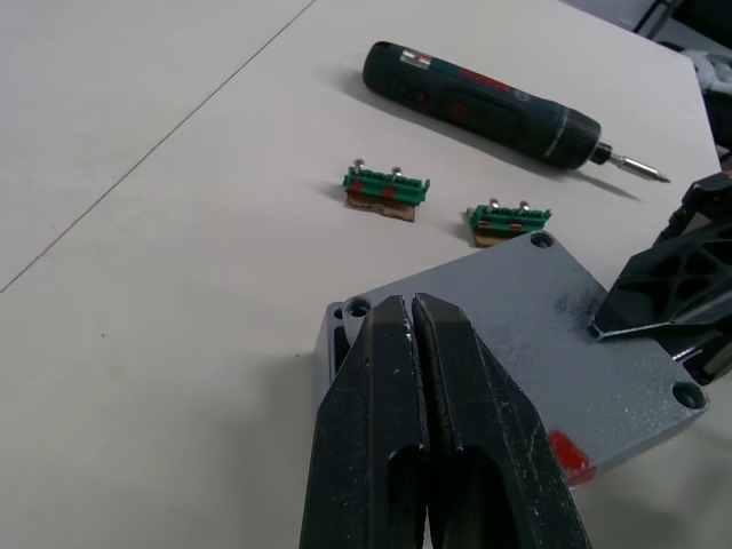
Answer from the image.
The distance between the lens and the point at (392, 412) is 2.4 inches.
The point at (677, 408) has a depth from the camera of 4.4 inches.
The estimated depth of the point at (66, 278) from the camera is 7.7 inches.
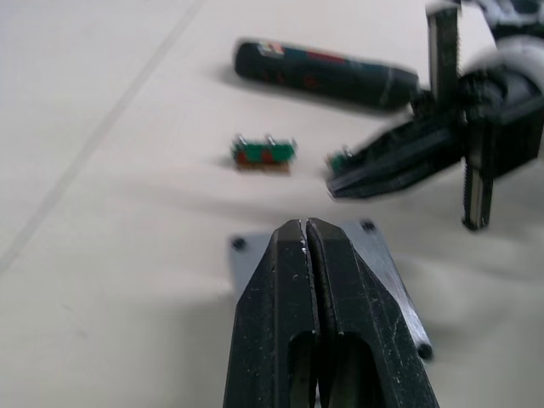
The distance between the lens and the point at (256, 137) is 11.0 inches.
The point at (294, 64) has a depth from the camera of 11.8 inches.
The estimated depth of the point at (45, 229) from the camera is 8.1 inches.
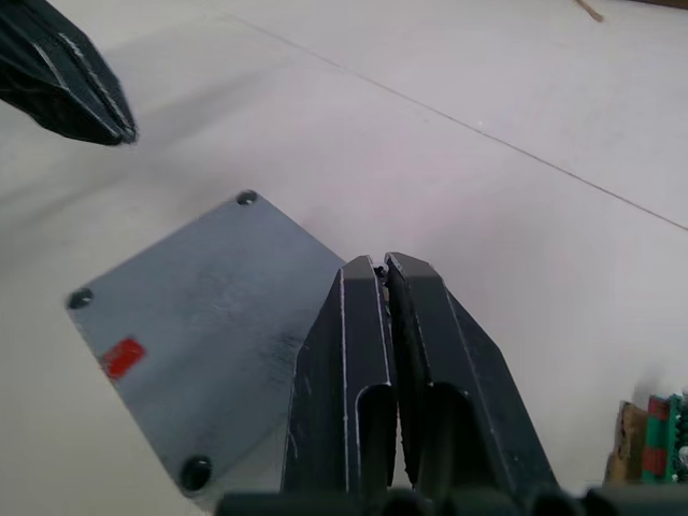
The distance between the lens and the point at (215, 467) is 3.6 inches.
The point at (535, 152) has a depth from the camera of 10.1 inches.
The estimated depth of the point at (245, 363) from the camera is 4.1 inches.
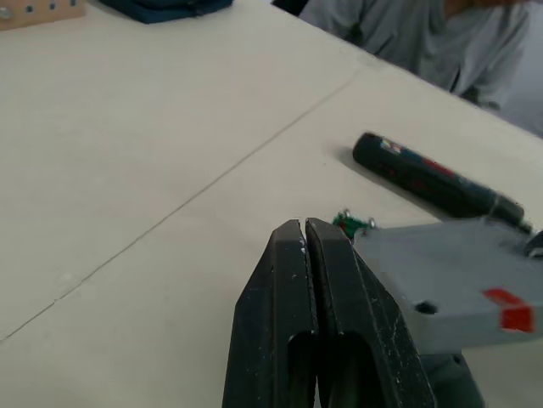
The distance between the lens and the point at (238, 166) is 12.3 inches.
The point at (329, 100) has a depth from the camera of 18.3 inches.
The estimated depth of the point at (160, 205) from the camera is 10.2 inches.
